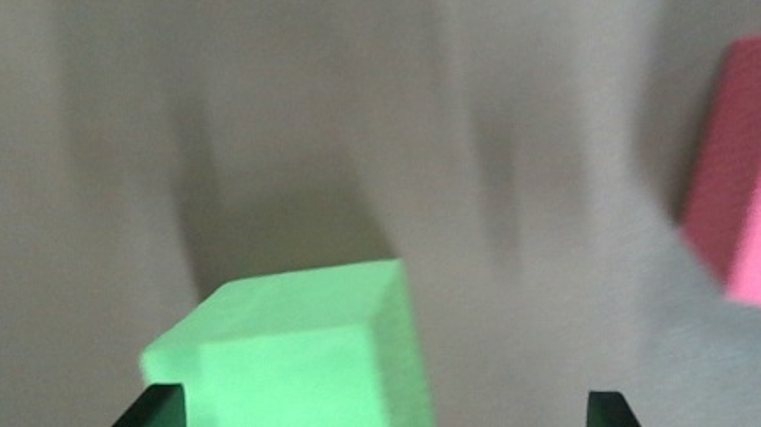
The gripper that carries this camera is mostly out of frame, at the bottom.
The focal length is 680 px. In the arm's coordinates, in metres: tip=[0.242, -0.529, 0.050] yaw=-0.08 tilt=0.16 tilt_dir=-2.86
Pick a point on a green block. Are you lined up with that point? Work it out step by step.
Green block: pixel (297, 369)
Going straight down, the gripper lands at: (388, 425)
Error right in the picture ≈ -0.021 m
Error up in the picture ≈ 0.014 m
Picture right, in the arm's axes = (cos(yaw), sin(yaw)) = (cos(-0.08), sin(-0.08)) = (0.997, -0.080)
Picture up, in the arm's axes = (-sin(yaw), cos(yaw)) = (0.080, 0.997)
Move = error right × picture right + error up × picture up = -0.021 × (0.997, -0.080) + 0.014 × (0.080, 0.997) = (-0.020, 0.016) m
New position = tip + move = (0.242, -0.529) + (-0.020, 0.016) = (0.222, -0.513) m
Distance to move = √((-0.020)² + 0.016²) = 0.026 m
Lined up (within 0.02 m)? 0.026 ≥ 0.02, so no
